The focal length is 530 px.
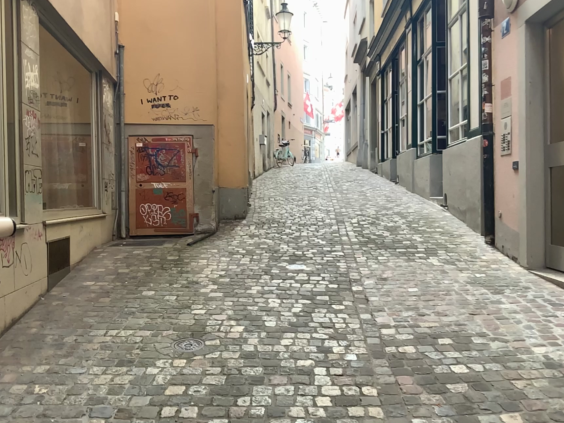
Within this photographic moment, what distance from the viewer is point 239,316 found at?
351 cm

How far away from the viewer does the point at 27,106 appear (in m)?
3.60

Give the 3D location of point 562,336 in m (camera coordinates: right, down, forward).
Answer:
(1.63, 0.72, 3.04)

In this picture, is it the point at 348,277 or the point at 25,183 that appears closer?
the point at 25,183

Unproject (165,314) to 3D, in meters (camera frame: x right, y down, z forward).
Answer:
(-0.78, 0.69, 3.55)

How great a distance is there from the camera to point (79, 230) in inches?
191

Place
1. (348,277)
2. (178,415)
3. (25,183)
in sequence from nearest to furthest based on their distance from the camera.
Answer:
(178,415) → (25,183) → (348,277)

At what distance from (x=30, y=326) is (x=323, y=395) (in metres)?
1.94

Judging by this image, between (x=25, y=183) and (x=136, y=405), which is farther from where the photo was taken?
(x=25, y=183)

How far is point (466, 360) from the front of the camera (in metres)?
2.77

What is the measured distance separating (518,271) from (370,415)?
299 centimetres

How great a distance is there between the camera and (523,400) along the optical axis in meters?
2.35

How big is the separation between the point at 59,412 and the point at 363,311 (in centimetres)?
203

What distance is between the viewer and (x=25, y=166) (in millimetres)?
3553

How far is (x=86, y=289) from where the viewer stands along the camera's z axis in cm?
408

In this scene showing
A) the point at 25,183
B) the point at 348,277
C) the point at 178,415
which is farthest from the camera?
the point at 348,277

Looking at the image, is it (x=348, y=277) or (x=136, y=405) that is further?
(x=348, y=277)

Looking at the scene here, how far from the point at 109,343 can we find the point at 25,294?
838 mm

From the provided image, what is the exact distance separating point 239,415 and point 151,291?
1970 mm

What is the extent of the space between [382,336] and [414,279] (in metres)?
1.36

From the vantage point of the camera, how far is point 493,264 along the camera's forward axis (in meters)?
4.96

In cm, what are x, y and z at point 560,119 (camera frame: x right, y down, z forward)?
(237, -79, 445)

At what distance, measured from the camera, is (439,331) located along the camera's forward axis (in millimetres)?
3211
